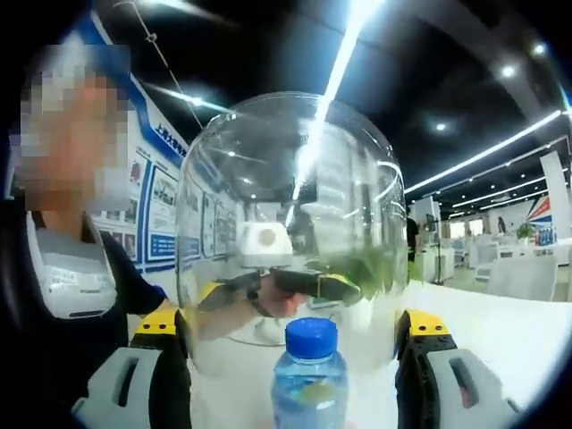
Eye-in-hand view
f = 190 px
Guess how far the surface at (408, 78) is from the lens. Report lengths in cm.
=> 147.1 cm
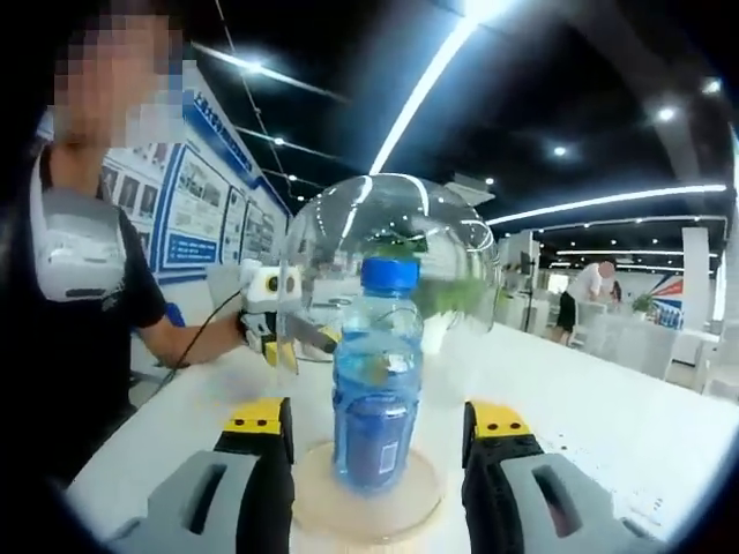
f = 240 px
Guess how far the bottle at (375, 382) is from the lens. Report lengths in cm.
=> 15.0 cm
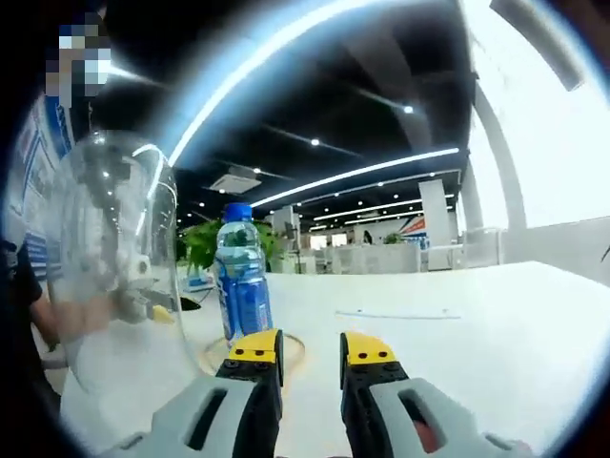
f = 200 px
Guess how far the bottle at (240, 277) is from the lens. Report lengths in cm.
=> 23.0 cm
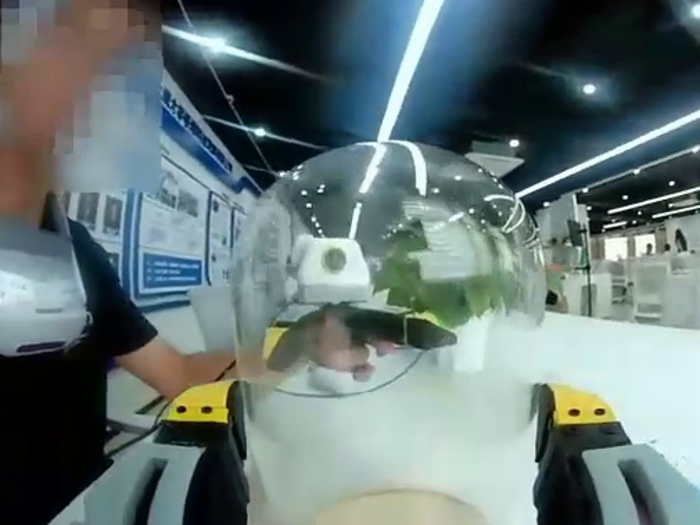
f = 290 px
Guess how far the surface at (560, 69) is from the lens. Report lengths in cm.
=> 176.4 cm
